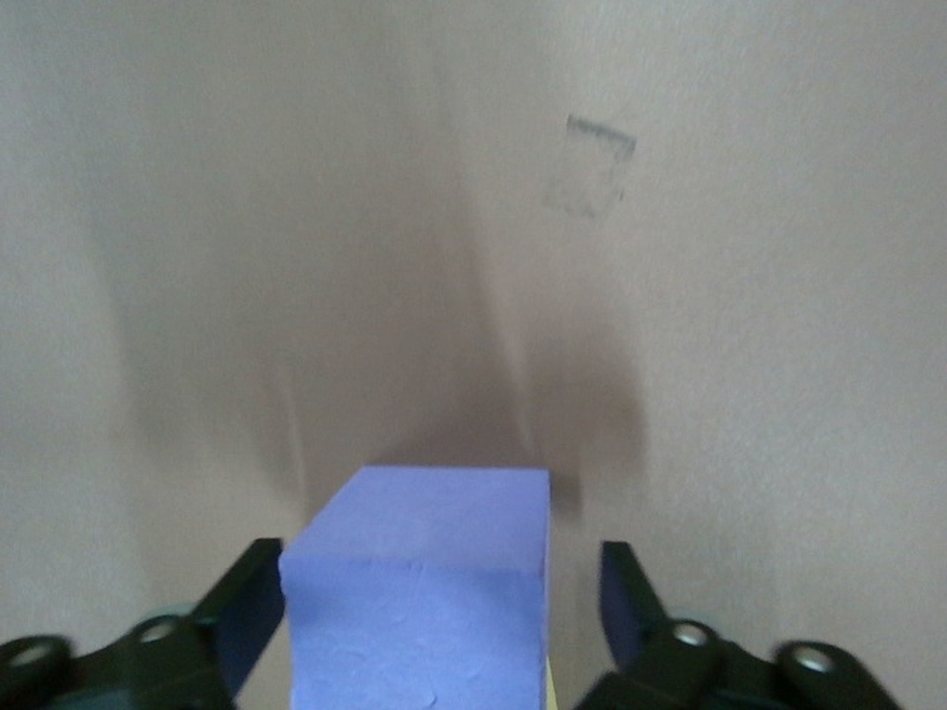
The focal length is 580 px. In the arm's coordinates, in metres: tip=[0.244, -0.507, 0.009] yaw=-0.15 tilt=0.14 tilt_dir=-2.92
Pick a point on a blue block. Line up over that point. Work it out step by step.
Blue block: pixel (416, 580)
Going straight down, the gripper lands at: (442, 578)
Offset right in the picture ≈ 0.003 m
Offset up in the picture ≈ 0.021 m
Picture right, in the arm's axes = (cos(yaw), sin(yaw)) = (cos(-0.15), sin(-0.15)) = (0.989, -0.149)
Picture up, in the arm's axes = (-sin(yaw), cos(yaw)) = (0.149, 0.989)
Move = offset right * picture right + offset up * picture up = 0.003 * (0.989, -0.149) + 0.021 * (0.149, 0.989) = (0.006, 0.020) m
New position = tip + move = (0.244, -0.507) + (0.006, 0.020) = (0.250, -0.487) m
Length of the move = sqrt(0.006^2 + 0.020^2) = 0.021 m
Already lined up (within 0.02 m)? 0.021 >= 0.02, so no
